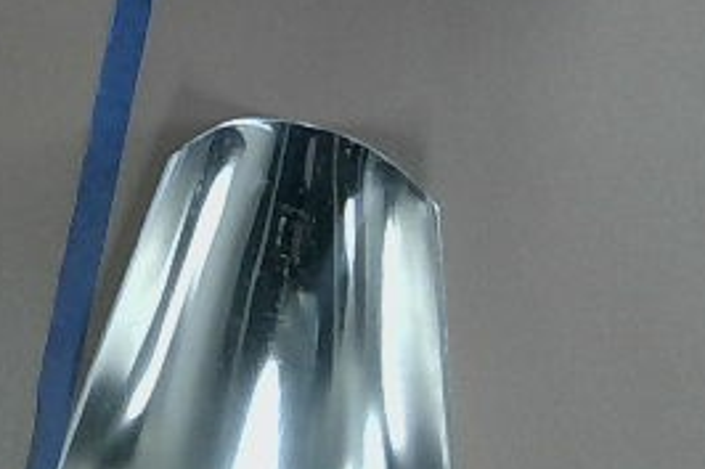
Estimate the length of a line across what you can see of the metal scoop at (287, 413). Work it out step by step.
Physical span ≈ 10.0 cm
Endpoints: (72, 413), (446, 413)
Span in the image = 446 - 72 = 374 px
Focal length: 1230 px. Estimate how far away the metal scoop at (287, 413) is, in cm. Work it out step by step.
Distance = focal length × physical span / span in the image = 1230 × 10.0 / 374 = 32.9 cm
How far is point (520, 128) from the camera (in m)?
0.340
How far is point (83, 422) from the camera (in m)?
0.322
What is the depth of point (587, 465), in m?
0.346
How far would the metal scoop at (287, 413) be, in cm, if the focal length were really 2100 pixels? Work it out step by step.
Distance = focal length × physical span / span in the image = 2100 × 10.0 / 374 = 56.1 cm
